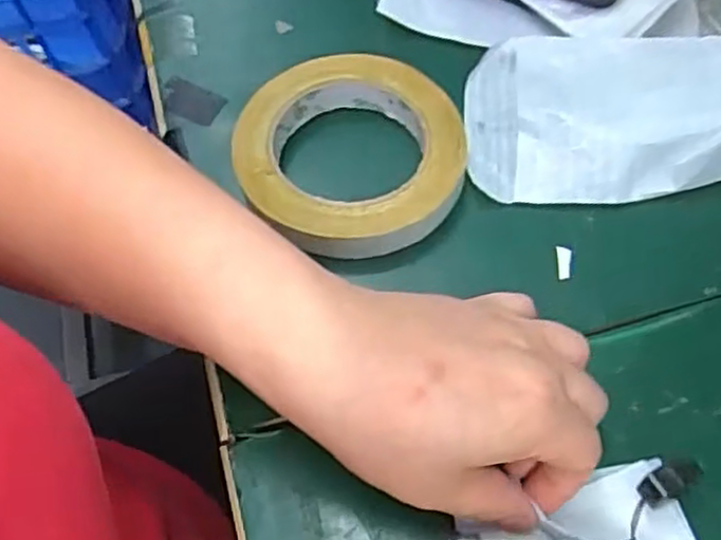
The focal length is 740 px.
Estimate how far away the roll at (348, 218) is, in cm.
37.8
